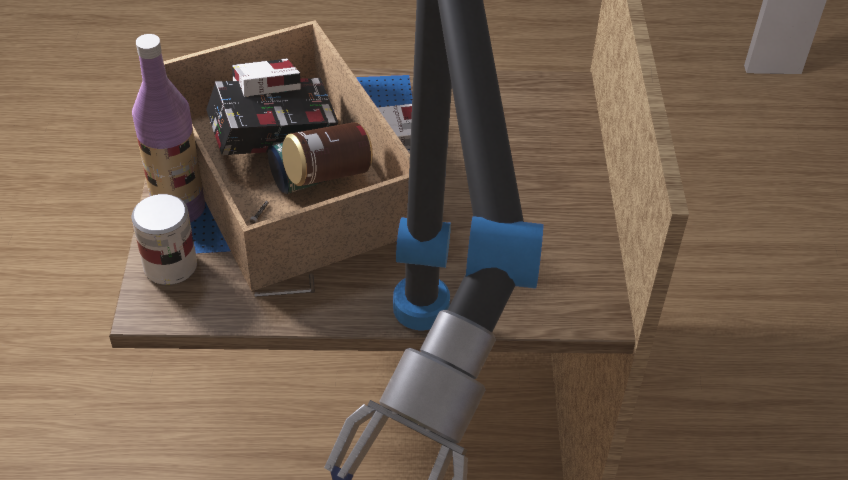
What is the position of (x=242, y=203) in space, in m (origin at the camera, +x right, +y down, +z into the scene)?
(-0.267, -0.054, 1.682)

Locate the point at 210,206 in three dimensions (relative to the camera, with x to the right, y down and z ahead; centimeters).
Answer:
(-31.0, -4.9, 165.9)

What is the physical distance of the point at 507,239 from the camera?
3.248 ft

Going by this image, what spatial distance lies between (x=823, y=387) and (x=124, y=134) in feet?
5.602

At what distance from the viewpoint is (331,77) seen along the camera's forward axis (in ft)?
5.862

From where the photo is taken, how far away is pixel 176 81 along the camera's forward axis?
5.718 feet

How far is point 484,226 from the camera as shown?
998 mm

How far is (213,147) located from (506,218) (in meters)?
0.862

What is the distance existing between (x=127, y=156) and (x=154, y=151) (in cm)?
124.7

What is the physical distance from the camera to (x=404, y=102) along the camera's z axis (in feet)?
6.068

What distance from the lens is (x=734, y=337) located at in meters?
2.415

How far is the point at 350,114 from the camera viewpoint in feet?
5.768

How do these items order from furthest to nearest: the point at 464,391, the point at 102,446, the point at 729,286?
1. the point at 729,286
2. the point at 102,446
3. the point at 464,391

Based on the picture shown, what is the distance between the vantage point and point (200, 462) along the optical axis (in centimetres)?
217.7

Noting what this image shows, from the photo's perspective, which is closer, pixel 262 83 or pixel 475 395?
pixel 475 395

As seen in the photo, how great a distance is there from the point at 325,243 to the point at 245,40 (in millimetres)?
385

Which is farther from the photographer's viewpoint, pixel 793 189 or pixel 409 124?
pixel 793 189
